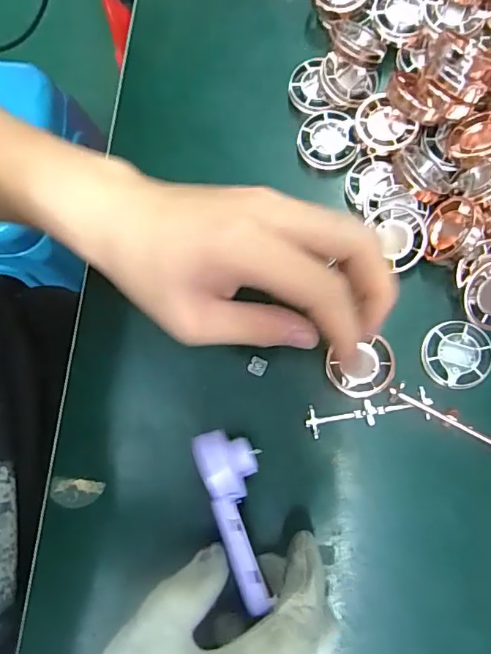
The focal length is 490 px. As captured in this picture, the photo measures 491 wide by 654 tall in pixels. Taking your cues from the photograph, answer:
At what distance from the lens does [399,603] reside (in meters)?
0.24

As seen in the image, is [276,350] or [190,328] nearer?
[190,328]

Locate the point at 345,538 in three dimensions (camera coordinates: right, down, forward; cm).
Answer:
(5.5, 11.6, 25.7)

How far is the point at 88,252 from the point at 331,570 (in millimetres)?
209

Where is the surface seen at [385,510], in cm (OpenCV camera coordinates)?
(7.8, 10.2, 26.0)

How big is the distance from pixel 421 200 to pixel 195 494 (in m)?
0.22

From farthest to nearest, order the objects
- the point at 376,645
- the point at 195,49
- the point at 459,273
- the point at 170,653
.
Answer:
the point at 195,49 > the point at 459,273 > the point at 376,645 > the point at 170,653

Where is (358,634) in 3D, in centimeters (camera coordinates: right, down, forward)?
(5.9, 16.1, 24.2)

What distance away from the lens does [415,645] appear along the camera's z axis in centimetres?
23.7

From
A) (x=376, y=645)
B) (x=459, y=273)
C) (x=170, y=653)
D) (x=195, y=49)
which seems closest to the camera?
(x=170, y=653)

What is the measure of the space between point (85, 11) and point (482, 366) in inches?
57.06

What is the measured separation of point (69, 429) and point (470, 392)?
23.5cm

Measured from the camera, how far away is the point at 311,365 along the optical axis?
28.0cm

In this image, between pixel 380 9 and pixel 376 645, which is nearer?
pixel 376 645

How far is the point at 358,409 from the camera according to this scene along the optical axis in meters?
0.27

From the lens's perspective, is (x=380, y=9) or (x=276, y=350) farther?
(x=380, y=9)

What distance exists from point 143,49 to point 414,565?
0.38m

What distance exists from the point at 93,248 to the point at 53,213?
0.089ft

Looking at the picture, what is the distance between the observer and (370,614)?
245 mm

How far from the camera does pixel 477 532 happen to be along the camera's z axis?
250 mm

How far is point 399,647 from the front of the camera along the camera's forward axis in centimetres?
23.8

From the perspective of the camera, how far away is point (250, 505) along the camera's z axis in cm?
26.7

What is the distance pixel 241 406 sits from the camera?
0.934ft
